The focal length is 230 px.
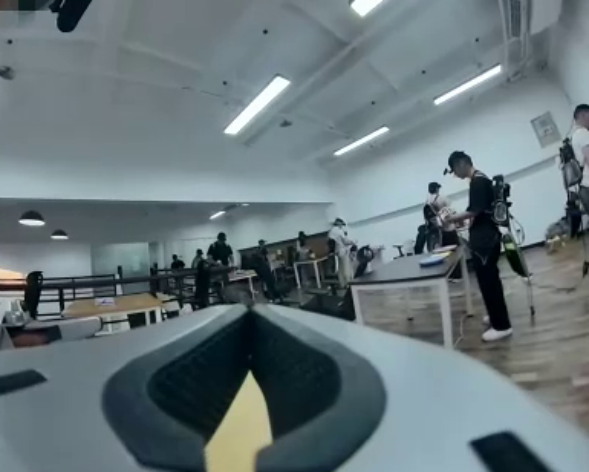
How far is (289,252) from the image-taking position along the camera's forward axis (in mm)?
5829

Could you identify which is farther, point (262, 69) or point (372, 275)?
point (262, 69)

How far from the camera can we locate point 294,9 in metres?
1.814

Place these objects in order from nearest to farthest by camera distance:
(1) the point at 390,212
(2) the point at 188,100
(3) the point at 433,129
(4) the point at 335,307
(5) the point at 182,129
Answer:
(4) the point at 335,307 → (2) the point at 188,100 → (5) the point at 182,129 → (3) the point at 433,129 → (1) the point at 390,212

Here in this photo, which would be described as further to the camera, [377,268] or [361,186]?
[361,186]

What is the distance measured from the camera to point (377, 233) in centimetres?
534.7

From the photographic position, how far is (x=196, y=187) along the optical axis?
3.439 metres

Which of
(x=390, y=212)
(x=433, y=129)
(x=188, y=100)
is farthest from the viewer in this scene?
(x=390, y=212)

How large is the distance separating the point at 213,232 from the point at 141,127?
2660 mm

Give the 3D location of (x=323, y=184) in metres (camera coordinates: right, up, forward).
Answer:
(0.745, 1.254, 5.705)

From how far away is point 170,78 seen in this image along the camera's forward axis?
2.329m

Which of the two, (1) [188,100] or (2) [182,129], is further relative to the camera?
(2) [182,129]

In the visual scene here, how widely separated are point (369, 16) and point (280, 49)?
118.7 centimetres

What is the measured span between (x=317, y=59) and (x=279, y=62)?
54.3cm

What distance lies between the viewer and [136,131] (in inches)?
109.73

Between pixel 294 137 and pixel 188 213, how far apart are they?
9.074 feet

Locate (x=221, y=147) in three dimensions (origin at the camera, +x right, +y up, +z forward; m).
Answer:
(-1.318, 1.591, 3.840)

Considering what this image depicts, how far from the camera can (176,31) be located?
1697mm

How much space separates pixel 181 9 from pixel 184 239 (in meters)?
4.066

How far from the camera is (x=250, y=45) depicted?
7.131 ft

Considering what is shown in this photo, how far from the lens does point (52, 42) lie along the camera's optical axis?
42.11 inches

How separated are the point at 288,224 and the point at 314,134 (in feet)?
7.829

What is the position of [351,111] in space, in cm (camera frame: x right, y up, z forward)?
(112.8, 225.7, 391.6)
